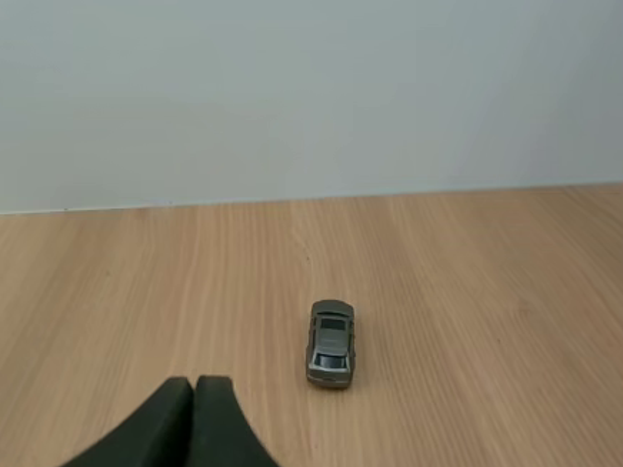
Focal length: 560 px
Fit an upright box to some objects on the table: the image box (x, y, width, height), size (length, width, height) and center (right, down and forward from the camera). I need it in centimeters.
gray toy car: [306, 300, 50, 88], [5.8, 2.5, 2.2], [1.2, 6.2, 31.2] cm

